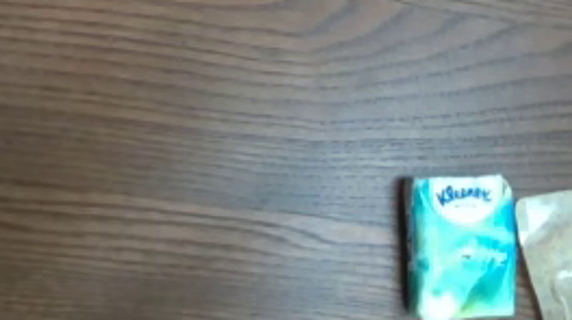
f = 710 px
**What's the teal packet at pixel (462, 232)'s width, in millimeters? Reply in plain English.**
The span of the teal packet at pixel (462, 232) from edge to edge is 55 millimeters.

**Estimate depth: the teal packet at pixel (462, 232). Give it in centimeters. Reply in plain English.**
Seen from the camera, the teal packet at pixel (462, 232) lies at a depth of 35.6 centimeters.

